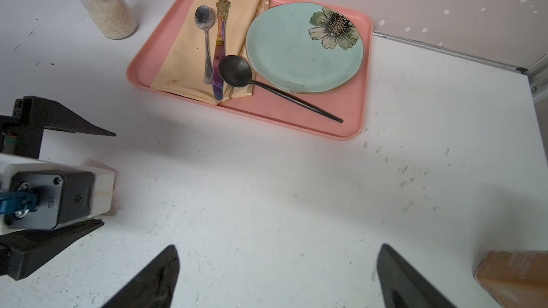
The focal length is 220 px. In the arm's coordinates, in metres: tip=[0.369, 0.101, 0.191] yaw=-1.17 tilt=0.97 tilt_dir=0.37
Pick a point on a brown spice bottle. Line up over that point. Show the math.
Brown spice bottle: at (534, 288)
Going straight down, the gripper lands at: (273, 259)
Error right in the image ~ 0.228 m
Error up in the image ~ -0.020 m
Image right, in the arm's axes = (cos(yaw), sin(yaw)) = (cos(-1.17), sin(-1.17)) = (0.390, -0.921)
Image up, in the arm's axes = (-sin(yaw), cos(yaw)) = (0.921, 0.390)
Move = error right * image right + error up * image up = 0.228 * (0.390, -0.921) + (-0.020) * (0.921, 0.390) = (0.071, -0.218) m
New position = tip + move = (0.369, 0.101) + (0.071, -0.218) = (0.440, -0.117) m
Distance to move = sqrt(0.071**2 + (-0.218)**2) = 0.229 m
Already lined up (within 0.02 m)? 0.229 >= 0.02, so no
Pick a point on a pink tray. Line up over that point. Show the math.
Pink tray: at (356, 127)
Going straight down, the gripper lands at: (273, 259)
Error right in the image ~ 0.120 m
Error up in the image ~ 0.162 m
Image right, in the arm's axes = (cos(yaw), sin(yaw)) = (cos(-1.17), sin(-1.17)) = (0.390, -0.921)
Image up, in the arm's axes = (-sin(yaw), cos(yaw)) = (0.921, 0.390)
Move = error right * image right + error up * image up = 0.120 * (0.390, -0.921) + 0.162 * (0.921, 0.390) = (0.196, -0.047) m
New position = tip + move = (0.369, 0.101) + (0.196, -0.047) = (0.565, 0.054) m
Distance to move = sqrt(0.196**2 + (-0.047)**2) = 0.202 m
Already lined up (within 0.02 m)? 0.202 >= 0.02, so no
